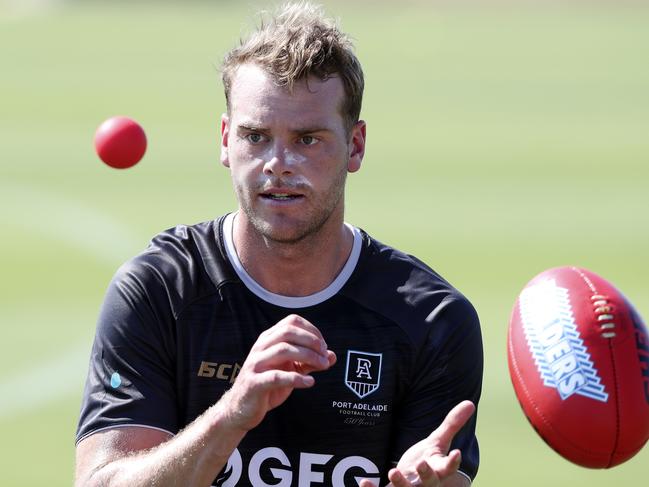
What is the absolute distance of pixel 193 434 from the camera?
8578 millimetres

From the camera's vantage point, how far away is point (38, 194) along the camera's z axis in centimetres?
2947

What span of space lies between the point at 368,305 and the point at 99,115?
90.3 feet

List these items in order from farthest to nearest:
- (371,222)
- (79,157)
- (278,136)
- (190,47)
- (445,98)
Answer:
(190,47) → (445,98) → (79,157) → (371,222) → (278,136)

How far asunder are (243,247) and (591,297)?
123 centimetres

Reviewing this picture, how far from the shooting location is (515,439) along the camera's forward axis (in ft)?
56.7

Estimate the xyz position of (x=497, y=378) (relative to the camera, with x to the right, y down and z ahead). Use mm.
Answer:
(1097, 856, 19031)

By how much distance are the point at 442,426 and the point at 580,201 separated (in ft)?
67.9

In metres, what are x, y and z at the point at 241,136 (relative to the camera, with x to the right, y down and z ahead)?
(-0.26, -0.34, 9.52)

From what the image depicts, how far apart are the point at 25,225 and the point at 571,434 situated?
58.2ft

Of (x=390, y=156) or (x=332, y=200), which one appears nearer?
(x=332, y=200)

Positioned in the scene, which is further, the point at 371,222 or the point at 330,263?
the point at 371,222

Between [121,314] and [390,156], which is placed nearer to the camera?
[121,314]

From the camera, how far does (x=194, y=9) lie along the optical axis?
7187cm

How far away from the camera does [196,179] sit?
2994 cm

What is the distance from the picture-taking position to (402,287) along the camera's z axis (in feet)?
33.0

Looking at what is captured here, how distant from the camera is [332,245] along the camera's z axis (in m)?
10.0

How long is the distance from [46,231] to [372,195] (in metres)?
3.57

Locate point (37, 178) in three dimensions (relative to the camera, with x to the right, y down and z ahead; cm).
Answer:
(-292, -66, 3050)

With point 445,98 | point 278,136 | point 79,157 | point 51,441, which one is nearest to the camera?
point 278,136

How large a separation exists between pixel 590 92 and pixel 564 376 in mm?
34072

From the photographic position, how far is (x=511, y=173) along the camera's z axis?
31203 millimetres

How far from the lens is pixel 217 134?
3478 cm
